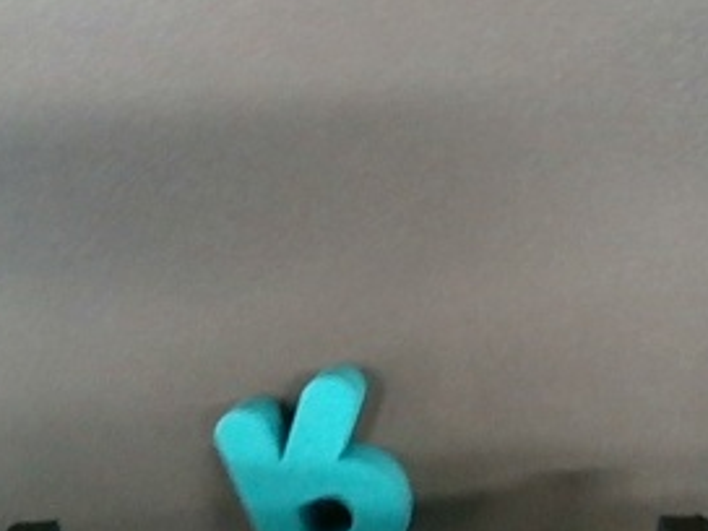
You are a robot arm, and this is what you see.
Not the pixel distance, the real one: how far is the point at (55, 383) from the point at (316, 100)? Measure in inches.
~2.8 in

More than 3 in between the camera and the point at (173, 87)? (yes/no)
Yes

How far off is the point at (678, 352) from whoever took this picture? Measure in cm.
I'd estimate 16.4 cm.

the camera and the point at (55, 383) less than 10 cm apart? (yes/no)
No

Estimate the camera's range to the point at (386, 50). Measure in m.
Looks like 0.163 m.

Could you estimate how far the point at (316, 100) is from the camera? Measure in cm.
16.7 cm, roughly.

